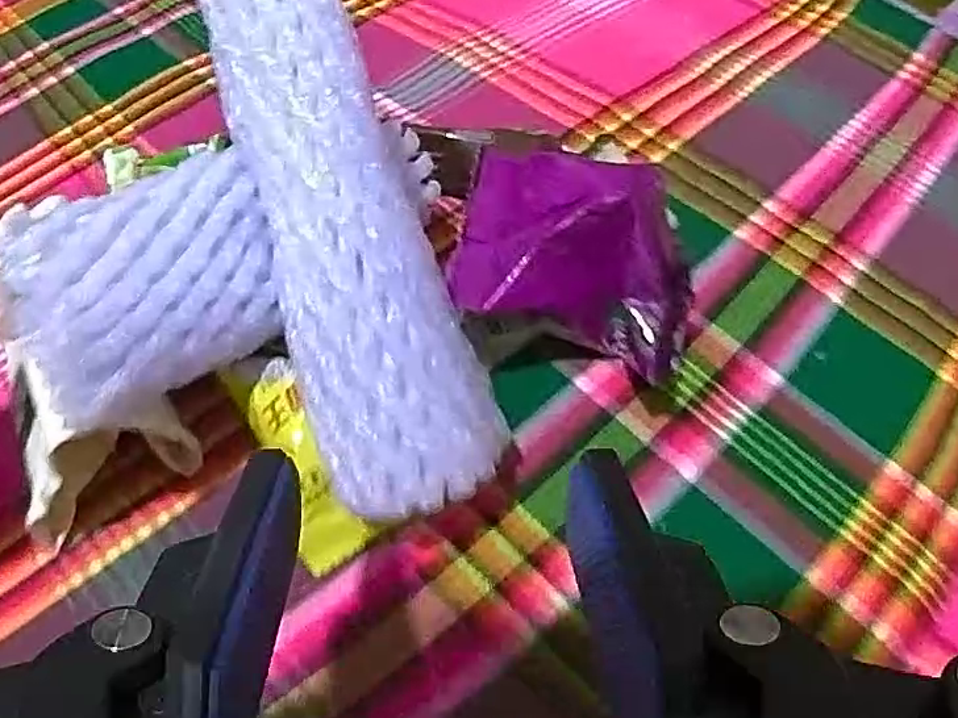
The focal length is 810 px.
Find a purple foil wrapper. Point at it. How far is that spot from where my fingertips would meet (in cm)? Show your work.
Where the fingertips would meet: at (433, 496), depth: about 12.9 cm
Purple foil wrapper: at (571, 246), depth: about 17.6 cm
Forward = object depth - fingertip depth = 17.6 - 12.9 = 4.7 cm
Right of the fingertips: about 3.1 cm
Down from the fingertips: about -4.2 cm
Total distance = sqrt(forward^2 + right^2 + down^2) = sqrt(4.7^2 + 3.1^2 + (-4.2)^2) = 7.0 cm
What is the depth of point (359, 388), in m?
0.146
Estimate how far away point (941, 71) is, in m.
0.292
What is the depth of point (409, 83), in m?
0.295
